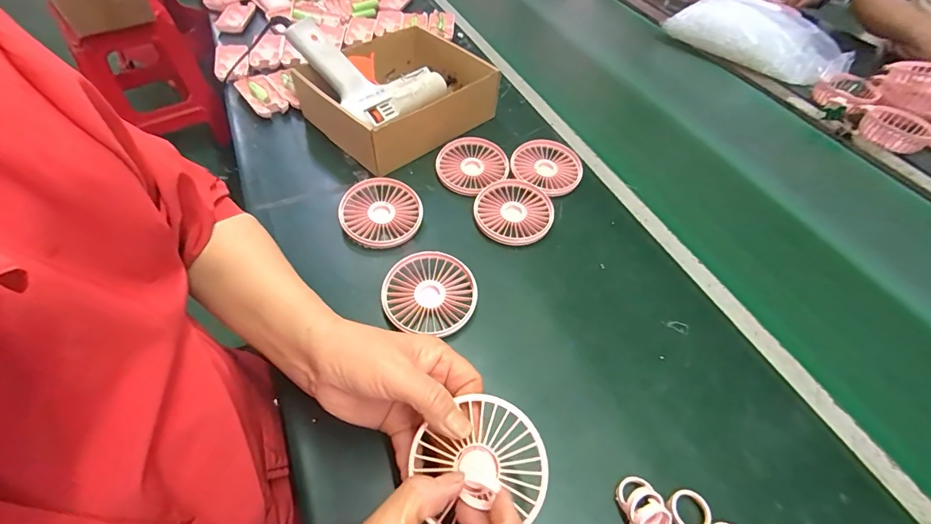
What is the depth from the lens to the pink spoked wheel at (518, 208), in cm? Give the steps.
Edges: (472, 212), (554, 212)
Physical size across the line of sight ≈ 9.2 cm
Size in the image = 554 - 472 = 82 px
Focal length ≈ 430 px
Depth = focal length × physical size / size in the image = 430 × 9.2 / 82 = 48.2 cm
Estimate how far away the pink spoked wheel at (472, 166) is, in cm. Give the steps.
Edges: (434, 166), (509, 166)
Physical size across the line of sight ≈ 9.1 cm
Size in the image = 509 - 434 = 75 px
Depth = focal length × physical size / size in the image = 430 × 9.1 / 75 = 52.2 cm
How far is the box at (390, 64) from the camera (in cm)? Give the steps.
Edges: (319, 131), (495, 68)
Physical size across the line of sight ≈ 25.3 cm
Size in the image = √((495 - 319)² + (131 - 68)²) = 187 px
Depth = focal length × physical size / size in the image = 430 × 25.3 / 187 = 58.2 cm
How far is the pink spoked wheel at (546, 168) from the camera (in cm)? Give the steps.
Edges: (515, 149), (579, 183)
Physical size across the line of sight ≈ 8.9 cm
Size in the image = √((579 - 515)² + (183 - 149)²) = 72 px
Depth = focal length × physical size / size in the image = 430 × 8.9 / 72 = 53.2 cm
